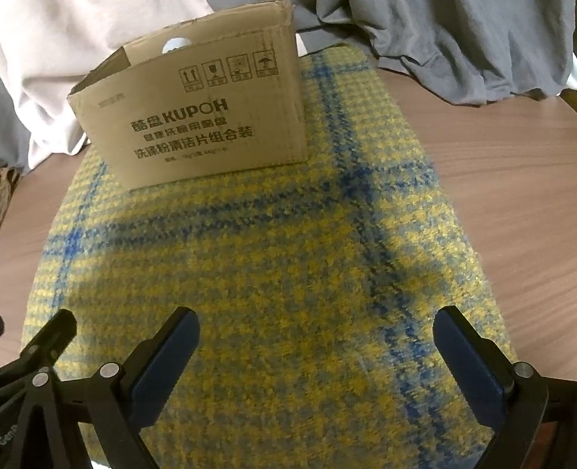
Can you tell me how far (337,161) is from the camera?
0.964 feet

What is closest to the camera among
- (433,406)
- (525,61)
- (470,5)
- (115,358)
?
(433,406)

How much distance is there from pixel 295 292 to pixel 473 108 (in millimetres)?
368

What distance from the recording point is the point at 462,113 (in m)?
0.33

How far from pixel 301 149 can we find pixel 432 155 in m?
0.15

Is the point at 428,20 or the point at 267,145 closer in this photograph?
the point at 267,145

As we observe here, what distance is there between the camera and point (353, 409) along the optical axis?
165mm

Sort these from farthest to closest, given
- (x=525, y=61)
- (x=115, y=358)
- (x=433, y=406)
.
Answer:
(x=525, y=61), (x=115, y=358), (x=433, y=406)

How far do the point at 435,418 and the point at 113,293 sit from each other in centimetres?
30.1

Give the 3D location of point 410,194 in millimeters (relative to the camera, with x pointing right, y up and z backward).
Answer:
(115, 38, -254)

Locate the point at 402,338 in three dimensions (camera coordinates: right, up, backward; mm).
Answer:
(81, -75, -185)

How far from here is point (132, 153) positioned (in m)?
0.27

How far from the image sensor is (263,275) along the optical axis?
0.23 meters

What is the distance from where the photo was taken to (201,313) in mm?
223

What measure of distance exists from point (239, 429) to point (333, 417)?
0.07 metres

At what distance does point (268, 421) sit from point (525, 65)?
601mm

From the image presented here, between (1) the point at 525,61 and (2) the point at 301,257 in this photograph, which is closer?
(2) the point at 301,257

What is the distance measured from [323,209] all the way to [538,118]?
0.41 meters

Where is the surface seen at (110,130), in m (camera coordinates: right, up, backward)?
(-0.188, 0.105, -0.243)

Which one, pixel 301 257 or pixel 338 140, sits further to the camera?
pixel 338 140

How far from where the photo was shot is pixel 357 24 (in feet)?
1.32

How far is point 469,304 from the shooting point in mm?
187

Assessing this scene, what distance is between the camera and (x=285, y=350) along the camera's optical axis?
19.6 centimetres
